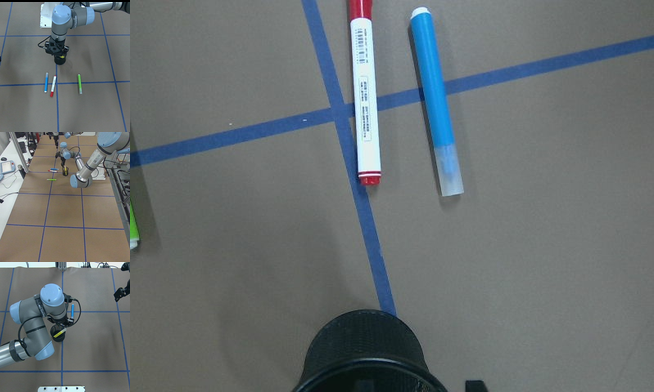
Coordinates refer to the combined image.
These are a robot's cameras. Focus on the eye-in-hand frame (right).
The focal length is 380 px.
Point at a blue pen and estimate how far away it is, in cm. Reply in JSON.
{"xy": [437, 106], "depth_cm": 26.4}
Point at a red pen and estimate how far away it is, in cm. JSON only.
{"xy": [363, 98], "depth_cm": 25.7}
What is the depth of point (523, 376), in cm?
27.3
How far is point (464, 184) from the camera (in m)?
0.28
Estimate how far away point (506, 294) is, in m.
0.27
